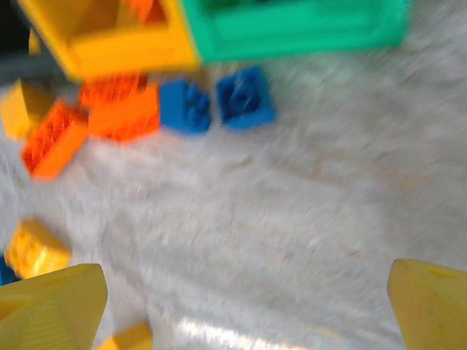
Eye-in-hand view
If the yellow lego near <35, 253> and the small yellow brick near <136, 338> were packed into a tray keeping their left-to-right order from the photo, which end would the small yellow brick near <136, 338> go in, right or left?
Answer: right
With y growing downward, would a filter keeping objects whose y is greater than the y of the glossy orange brick near <51, 147> keep the yellow lego near <35, 253>?
Answer: yes
To drag a selection box from the center of the small yellow brick near <136, 338> to the center of the yellow lego near <35, 253> in top-origin pixel coordinates, would the y displacement be negative or positive?
Answer: negative
Is the list [the yellow lego near <35, 253>, the small yellow brick near <136, 338>] already sorted by image x from smallest to largest, with x growing rightward?
Answer: yes
For a grab at the centre of this view, which way should the robot correct to get the yellow-orange bin near <67, 18>, right or left?
Answer: left
